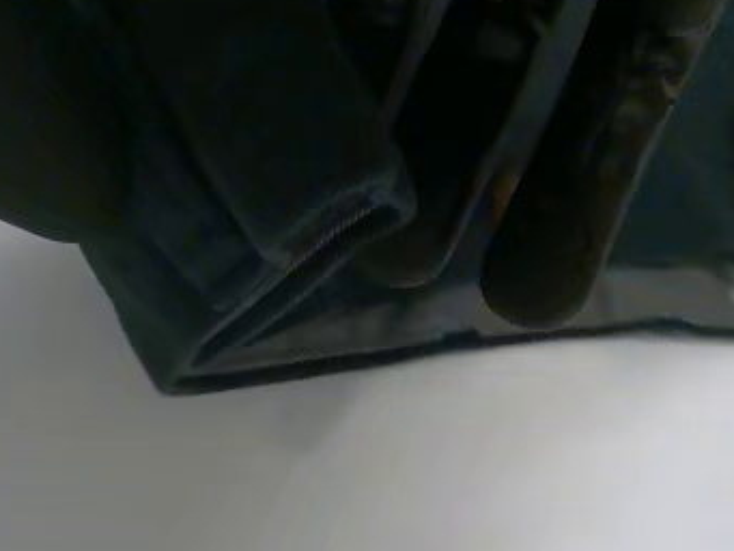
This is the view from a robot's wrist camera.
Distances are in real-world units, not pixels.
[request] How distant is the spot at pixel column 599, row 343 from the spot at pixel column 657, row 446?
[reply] ~5.3 centimeters
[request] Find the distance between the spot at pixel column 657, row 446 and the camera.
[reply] ~39.2 centimeters
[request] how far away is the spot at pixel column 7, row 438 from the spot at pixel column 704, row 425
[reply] ~30.4 centimeters
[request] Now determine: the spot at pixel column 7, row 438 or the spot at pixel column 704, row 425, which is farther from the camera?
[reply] the spot at pixel column 704, row 425
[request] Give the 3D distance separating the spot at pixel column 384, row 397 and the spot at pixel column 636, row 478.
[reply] ~12.2 centimeters
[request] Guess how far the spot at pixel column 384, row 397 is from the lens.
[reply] ~35.8 centimeters
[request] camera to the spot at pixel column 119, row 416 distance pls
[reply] ~32.5 centimeters
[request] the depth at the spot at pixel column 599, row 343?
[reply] ~39.1 centimeters
